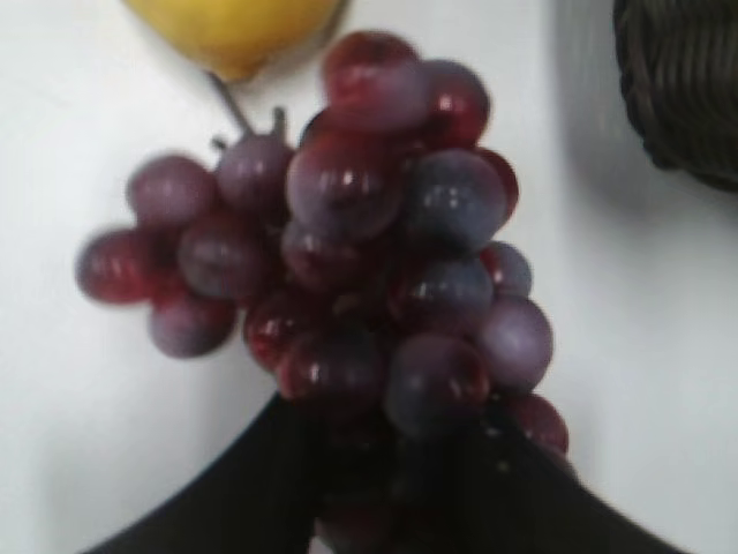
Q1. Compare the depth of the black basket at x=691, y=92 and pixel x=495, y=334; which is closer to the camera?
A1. Should be pixel x=495, y=334.

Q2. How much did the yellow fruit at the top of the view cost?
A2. The photo doesn't show a price, so I can't tell what it cost.

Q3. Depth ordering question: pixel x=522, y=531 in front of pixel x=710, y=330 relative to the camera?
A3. yep

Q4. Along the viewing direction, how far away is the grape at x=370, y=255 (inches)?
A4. Roughly 3.8 in from the viewpoint.

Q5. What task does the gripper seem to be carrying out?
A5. It seems to be picking up or holding a bunch of grapes above a white surface.

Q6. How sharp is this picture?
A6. Somewhat blurry and soft

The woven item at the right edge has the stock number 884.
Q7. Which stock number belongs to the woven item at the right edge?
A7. Stock number 884

